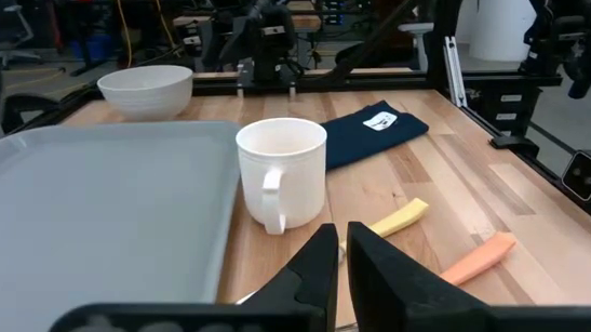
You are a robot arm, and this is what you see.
- From the spot at pixel x=31, y=238, how far is the spot at pixel x=561, y=243?
[a] 31.9 centimeters [b] 19.7 centimeters [c] 51.6 centimeters
- c
- Find the depth of the spot at pixel x=561, y=243.
[a] 31.7 centimeters [b] 47.3 centimeters [c] 70.6 centimeters
- a
- With the spot at pixel x=512, y=225 as zero, what's the depth of the spot at pixel x=286, y=13?
[a] 10.2 centimeters [b] 16.2 centimeters
- b
- Please estimate how far the spot at pixel x=286, y=13 lies from the spot at pixel x=282, y=42.
[a] 4.6 centimeters [b] 9.8 centimeters [c] 1.0 centimeters [d] 2.2 centimeters
- a
- How far does the spot at pixel x=249, y=1 sit from the spot at pixel x=512, y=225?
[a] 68.7 centimeters [b] 147.9 centimeters [c] 46.8 centimeters [d] 100.8 centimeters
- c
